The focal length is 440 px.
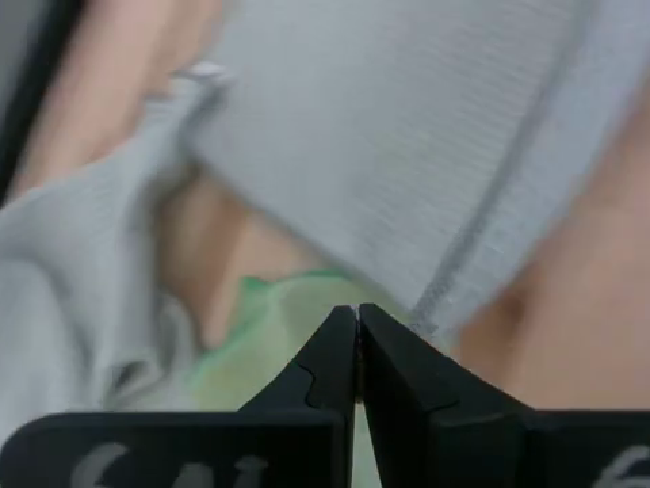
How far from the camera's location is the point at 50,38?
359 millimetres

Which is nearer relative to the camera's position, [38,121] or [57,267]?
[57,267]

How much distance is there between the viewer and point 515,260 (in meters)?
0.231

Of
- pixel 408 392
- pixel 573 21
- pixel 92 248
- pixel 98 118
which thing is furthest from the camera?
pixel 98 118

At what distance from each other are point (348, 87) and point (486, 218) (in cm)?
12.0

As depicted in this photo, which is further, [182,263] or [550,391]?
[182,263]

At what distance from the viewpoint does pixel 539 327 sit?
0.730 ft

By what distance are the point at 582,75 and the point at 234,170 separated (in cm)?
21.1

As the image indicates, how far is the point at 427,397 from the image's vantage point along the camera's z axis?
62mm

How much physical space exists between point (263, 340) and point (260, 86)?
17.5 centimetres

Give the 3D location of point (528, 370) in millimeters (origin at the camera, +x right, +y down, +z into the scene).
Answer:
(102, 63, 221)

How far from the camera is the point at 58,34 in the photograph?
36.1 centimetres

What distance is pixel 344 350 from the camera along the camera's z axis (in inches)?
3.12

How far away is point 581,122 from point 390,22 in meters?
0.129

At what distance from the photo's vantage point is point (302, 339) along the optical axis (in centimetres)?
22.9

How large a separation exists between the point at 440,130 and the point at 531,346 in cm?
12.7

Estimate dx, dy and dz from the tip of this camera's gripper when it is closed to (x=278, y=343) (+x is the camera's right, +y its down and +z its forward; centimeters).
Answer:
(-3.2, 3.3, 12.2)

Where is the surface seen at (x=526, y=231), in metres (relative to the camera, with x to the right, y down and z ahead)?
(0.105, -0.007, 0.233)

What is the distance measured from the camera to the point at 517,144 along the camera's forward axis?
0.793ft

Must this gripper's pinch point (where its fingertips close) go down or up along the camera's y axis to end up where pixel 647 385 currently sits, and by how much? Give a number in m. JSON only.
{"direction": "down", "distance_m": 0.045}

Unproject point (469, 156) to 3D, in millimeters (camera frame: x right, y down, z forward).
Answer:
(81, -49, 249)

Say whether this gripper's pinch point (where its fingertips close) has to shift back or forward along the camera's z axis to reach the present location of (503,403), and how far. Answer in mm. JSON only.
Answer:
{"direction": "back", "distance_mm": 49}

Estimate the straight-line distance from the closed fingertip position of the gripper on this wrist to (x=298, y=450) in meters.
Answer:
0.075

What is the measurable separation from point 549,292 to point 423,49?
159 millimetres

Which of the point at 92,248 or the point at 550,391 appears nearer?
the point at 550,391

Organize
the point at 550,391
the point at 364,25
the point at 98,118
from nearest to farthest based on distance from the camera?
the point at 550,391
the point at 364,25
the point at 98,118

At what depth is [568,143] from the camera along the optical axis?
23.4cm
